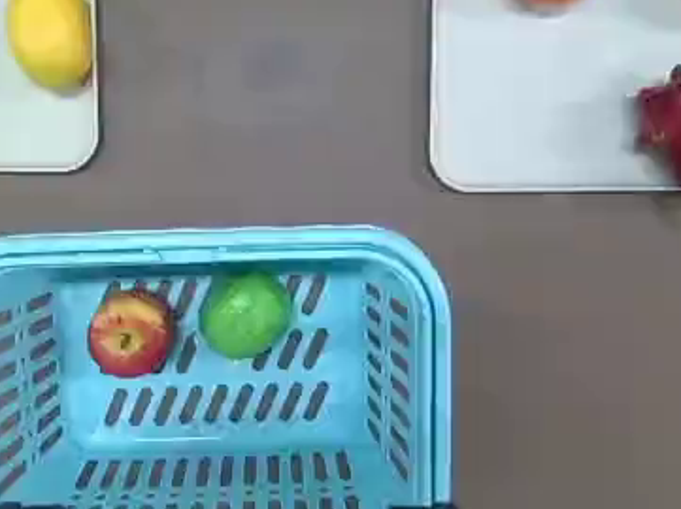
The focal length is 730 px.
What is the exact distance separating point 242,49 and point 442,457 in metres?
0.35

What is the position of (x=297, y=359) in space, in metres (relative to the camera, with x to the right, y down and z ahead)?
(-0.038, 0.091, 0.627)

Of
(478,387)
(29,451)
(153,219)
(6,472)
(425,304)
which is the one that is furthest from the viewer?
(478,387)

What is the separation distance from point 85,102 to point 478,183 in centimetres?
33.0

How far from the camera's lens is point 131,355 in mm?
553

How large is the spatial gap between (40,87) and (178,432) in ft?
1.03

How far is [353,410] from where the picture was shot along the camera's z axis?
63.3 cm

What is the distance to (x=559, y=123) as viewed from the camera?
24.64 inches

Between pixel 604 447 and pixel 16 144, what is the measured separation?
0.57 metres

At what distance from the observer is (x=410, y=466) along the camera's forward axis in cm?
49.3

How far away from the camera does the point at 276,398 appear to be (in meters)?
0.63

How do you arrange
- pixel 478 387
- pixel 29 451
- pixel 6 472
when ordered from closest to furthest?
1. pixel 6 472
2. pixel 29 451
3. pixel 478 387

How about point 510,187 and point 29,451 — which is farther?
point 510,187

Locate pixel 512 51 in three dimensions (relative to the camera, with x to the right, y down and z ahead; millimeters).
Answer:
(138, -165, 616)

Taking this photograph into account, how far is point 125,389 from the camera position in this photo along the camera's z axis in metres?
0.62

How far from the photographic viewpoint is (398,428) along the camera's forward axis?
51.8 centimetres

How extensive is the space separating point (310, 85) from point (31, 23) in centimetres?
21.9

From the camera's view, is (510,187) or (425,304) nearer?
(425,304)

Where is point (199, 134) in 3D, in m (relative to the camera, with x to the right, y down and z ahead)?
(-0.117, -0.099, 0.600)

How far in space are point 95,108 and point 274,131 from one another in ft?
0.48

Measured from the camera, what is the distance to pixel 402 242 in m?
0.45

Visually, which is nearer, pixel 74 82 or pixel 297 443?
pixel 74 82

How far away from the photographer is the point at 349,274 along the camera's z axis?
621 millimetres
